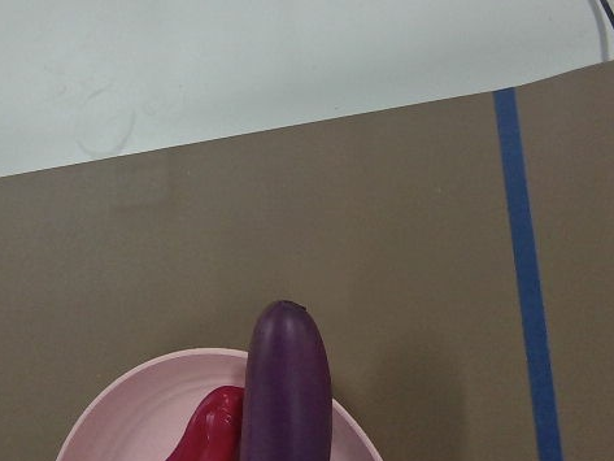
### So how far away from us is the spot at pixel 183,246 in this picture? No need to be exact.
about 35 centimeters

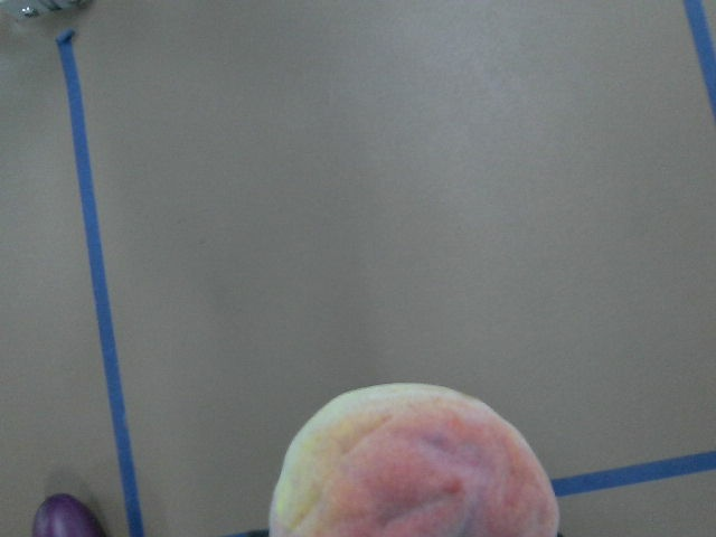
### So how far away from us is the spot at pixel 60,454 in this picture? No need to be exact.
about 33 centimeters

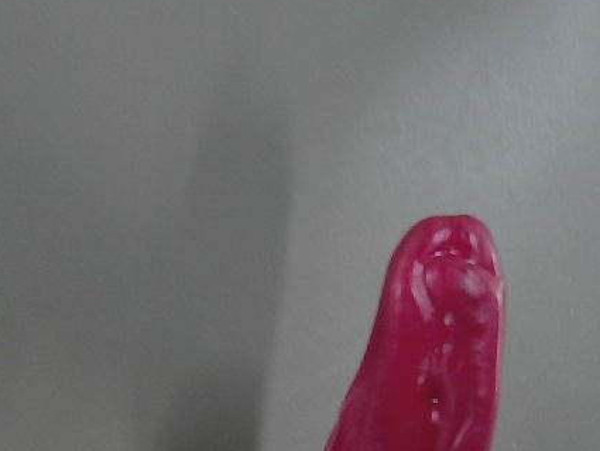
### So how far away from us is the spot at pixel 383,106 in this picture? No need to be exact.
about 26 centimeters

